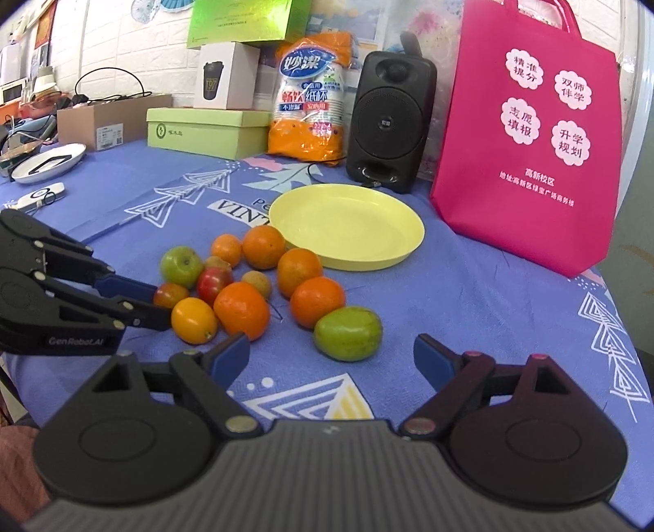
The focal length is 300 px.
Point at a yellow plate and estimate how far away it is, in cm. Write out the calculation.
Position in the image: (357, 228)
Edges: (270, 221), (424, 234)
Size in pixels = sqrt((424 - 270)^2 + (234 - 221)^2) = 155 px
Real size: about 17.8 cm
Distance = focal length * real size / size in pixels = 300 * 17.8 / 155 = 34.5 cm
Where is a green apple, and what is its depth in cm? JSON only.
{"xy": [180, 267], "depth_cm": 22.4}
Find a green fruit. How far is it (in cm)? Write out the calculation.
Position in the image: (348, 335)
Edges: (313, 334), (382, 334)
Size in pixels = 382 - 313 = 69 px
Real size: about 4.6 cm
Distance = focal length * real size / size in pixels = 300 * 4.6 / 69 = 20.0 cm
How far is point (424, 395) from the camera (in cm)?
18.5
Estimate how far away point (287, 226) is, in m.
0.348
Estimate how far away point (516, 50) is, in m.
0.317
